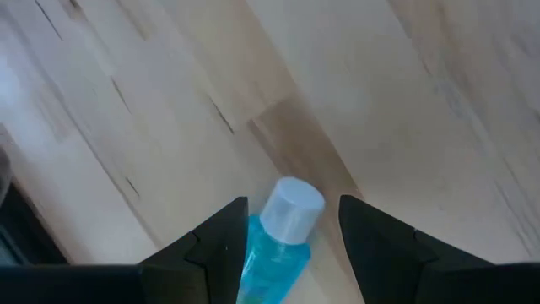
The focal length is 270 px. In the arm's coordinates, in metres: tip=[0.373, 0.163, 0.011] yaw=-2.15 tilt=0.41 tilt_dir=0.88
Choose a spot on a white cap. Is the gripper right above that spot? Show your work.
White cap: at (291, 207)
Spot straight below the gripper: (299, 199)
Offset right in the picture ≈ -0.002 m
Offset up in the picture ≈ -0.002 m
Picture right, in the arm's axes = (cos(yaw), sin(yaw)) = (cos(-2.15), sin(-2.15)) = (-0.547, -0.837)
Picture up, in the arm's axes = (-sin(yaw), cos(yaw)) = (0.837, -0.547)
Move = offset right × picture right + offset up × picture up = -0.002 × (-0.547, -0.837) + (-0.002) × (0.837, -0.547) = (-0.001, 0.003) m
New position = tip + move = (0.373, 0.163) + (-0.001, 0.003) = (0.372, 0.166) m
Length of the move = √((-0.001)² + 0.003²) = 0.003 m
Lined up (within 0.02 m)? 0.003 < 0.02, so yes
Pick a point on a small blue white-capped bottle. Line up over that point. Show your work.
Small blue white-capped bottle: at (280, 228)
Spot straight below the gripper: (299, 199)
Offset right in the picture ≈ -0.006 m
Offset up in the picture ≈ -0.013 m
Picture right, in the arm's axes = (cos(yaw), sin(yaw)) = (cos(-2.15), sin(-2.15)) = (-0.547, -0.837)
Picture up, in the arm's axes = (-sin(yaw), cos(yaw)) = (0.837, -0.547)
Move = offset right × picture right + offset up × picture up = -0.006 × (-0.547, -0.837) + (-0.013) × (0.837, -0.547) = (-0.008, 0.012) m
New position = tip + move = (0.373, 0.163) + (-0.008, 0.012) = (0.365, 0.175) m
Length of the move = √((-0.008)² + 0.012²) = 0.014 m
Lined up before moving (within 0.02 m)? 0.014 < 0.02, so yes
